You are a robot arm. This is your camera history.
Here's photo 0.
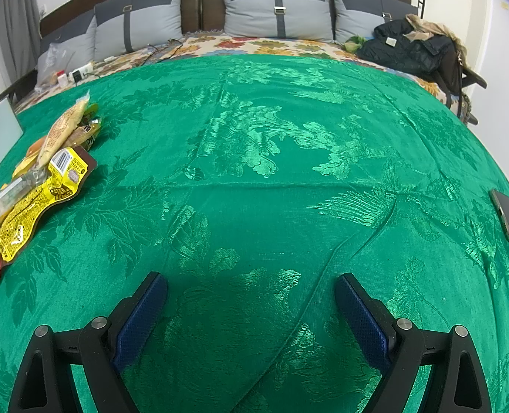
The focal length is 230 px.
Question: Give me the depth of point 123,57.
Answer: Approximately 83.0 cm.

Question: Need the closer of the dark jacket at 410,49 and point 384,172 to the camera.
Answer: Point 384,172.

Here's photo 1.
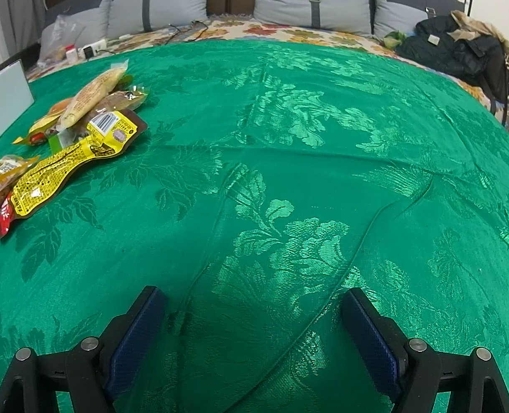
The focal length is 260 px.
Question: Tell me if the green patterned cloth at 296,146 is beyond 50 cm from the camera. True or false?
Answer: False.

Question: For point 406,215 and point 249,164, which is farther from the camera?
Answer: Point 249,164.

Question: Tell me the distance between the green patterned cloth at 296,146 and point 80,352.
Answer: Approximately 18.8 cm.

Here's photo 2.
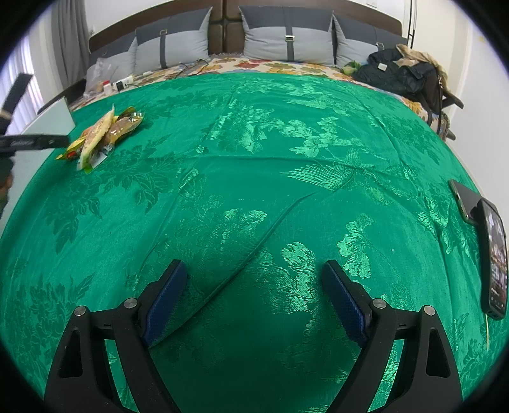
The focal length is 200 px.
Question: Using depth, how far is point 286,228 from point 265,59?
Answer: Approximately 119.3 cm.

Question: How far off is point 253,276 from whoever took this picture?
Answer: Approximately 11.8 cm.

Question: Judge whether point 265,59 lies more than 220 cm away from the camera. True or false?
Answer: False.

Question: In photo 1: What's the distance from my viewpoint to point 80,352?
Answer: Approximately 5.8 cm.

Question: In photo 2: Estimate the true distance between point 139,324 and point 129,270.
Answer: Approximately 7.4 cm.

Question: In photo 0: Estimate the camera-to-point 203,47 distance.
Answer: Approximately 75.6 cm.

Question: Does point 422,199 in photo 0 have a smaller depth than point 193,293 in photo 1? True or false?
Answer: False.

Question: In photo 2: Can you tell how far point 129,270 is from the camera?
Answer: Approximately 11.8 cm.

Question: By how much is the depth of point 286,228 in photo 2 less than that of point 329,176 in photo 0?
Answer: 3.0 cm.

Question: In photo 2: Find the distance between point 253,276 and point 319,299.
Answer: Approximately 4.4 cm.

